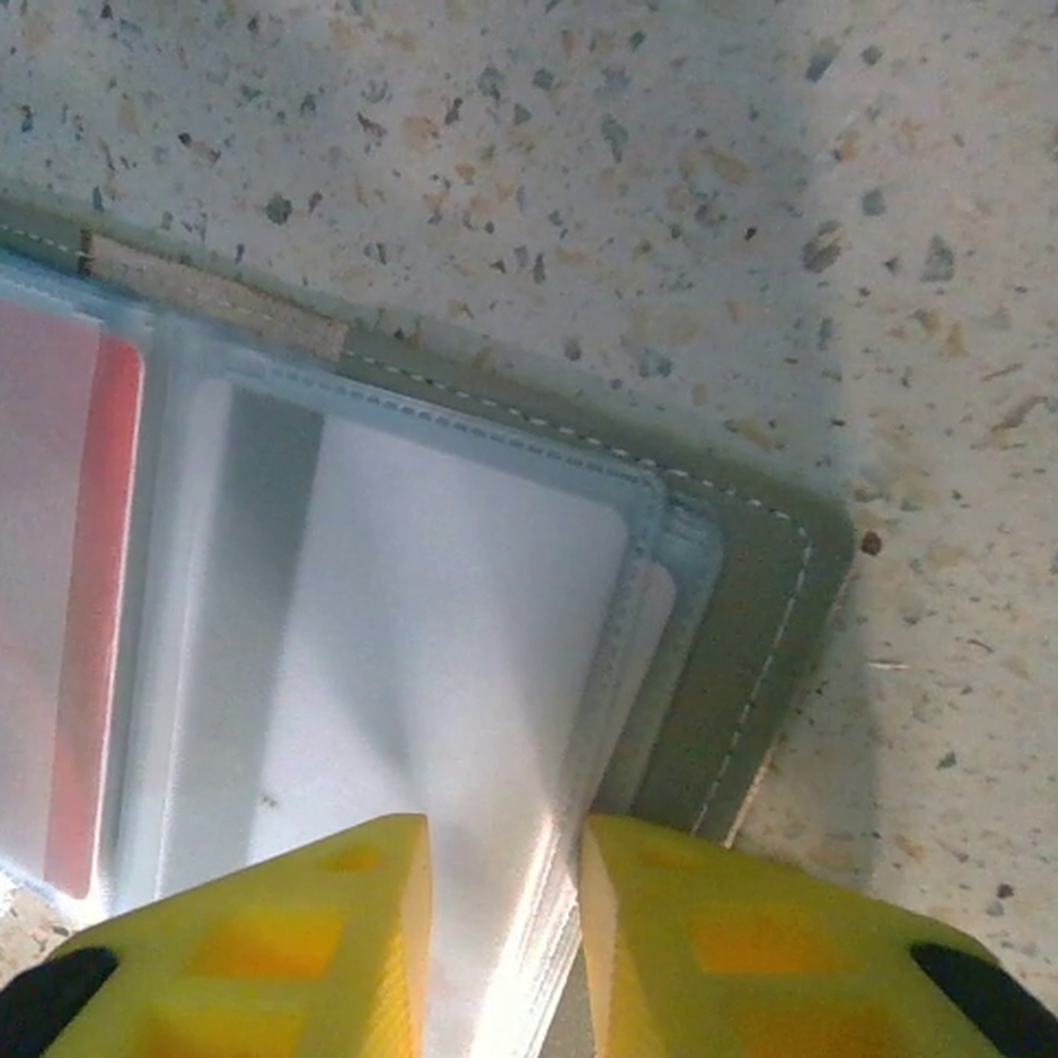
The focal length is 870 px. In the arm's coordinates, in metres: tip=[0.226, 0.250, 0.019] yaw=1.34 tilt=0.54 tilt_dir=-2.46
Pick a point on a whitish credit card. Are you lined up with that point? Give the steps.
Whitish credit card: pixel (422, 640)
Going straight down, the gripper lands at: (518, 843)
Offset right in the picture: about -0.011 m
Offset up in the picture: about 0.023 m
Picture right, in the arm's axes = (cos(yaw), sin(yaw)) = (cos(1.34), sin(1.34)) = (0.229, 0.973)
Picture up, in the arm's axes = (-sin(yaw), cos(yaw)) = (-0.973, 0.229)
Move = offset right * picture right + offset up * picture up = -0.011 * (0.229, 0.973) + 0.023 * (-0.973, 0.229) = (-0.025, -0.005) m
Goal = tip + move = (0.226, 0.250) + (-0.025, -0.005) = (0.201, 0.245) m
Distance to move = sqrt((-0.025)^2 + (-0.005)^2) = 0.025 m
Lined up (within 0.02 m)? 0.025 >= 0.02, so no
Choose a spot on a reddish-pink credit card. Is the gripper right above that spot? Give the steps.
Reddish-pink credit card: pixel (27, 598)
Going straight down, the gripper lands at: (518, 843)
Offset right in the picture: about -0.072 m
Offset up in the picture: about 0.023 m
Picture right, in the arm's axes = (cos(yaw), sin(yaw)) = (cos(1.34), sin(1.34)) = (0.229, 0.973)
Picture up, in the arm's axes = (-sin(yaw), cos(yaw)) = (-0.973, 0.229)
Move = offset right * picture right + offset up * picture up = -0.072 * (0.229, 0.973) + 0.023 * (-0.973, 0.229) = (-0.039, -0.065) m
Goal = tip + move = (0.226, 0.250) + (-0.039, -0.065) = (0.187, 0.185) m
Distance to move = sqrt((-0.039)^2 + (-0.065)^2) = 0.076 m
Lined up (within 0.02 m)? 0.076 >= 0.02, so no
